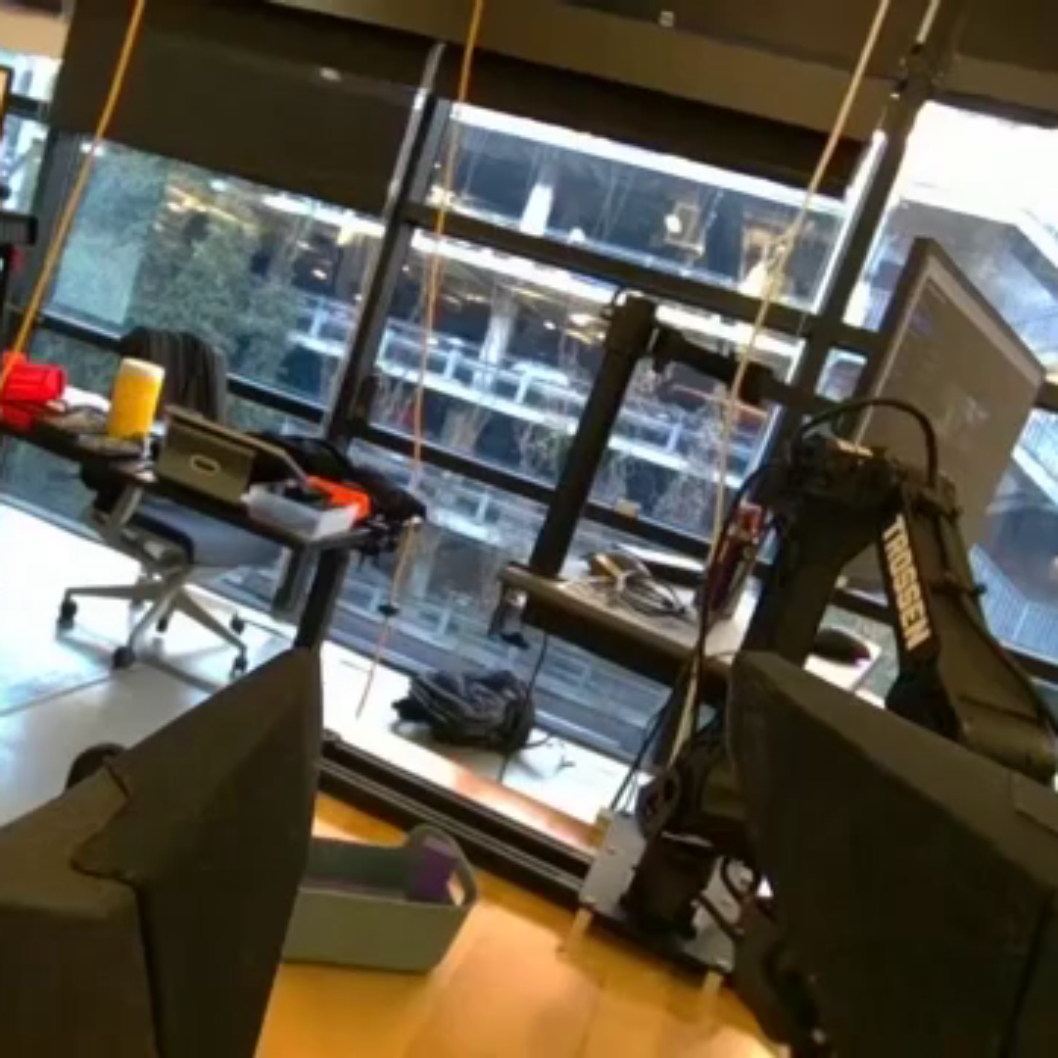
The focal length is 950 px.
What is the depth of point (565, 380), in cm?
352.6
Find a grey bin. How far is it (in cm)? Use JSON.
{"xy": [377, 921], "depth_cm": 60.7}
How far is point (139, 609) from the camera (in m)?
3.393
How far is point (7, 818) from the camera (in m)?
2.074
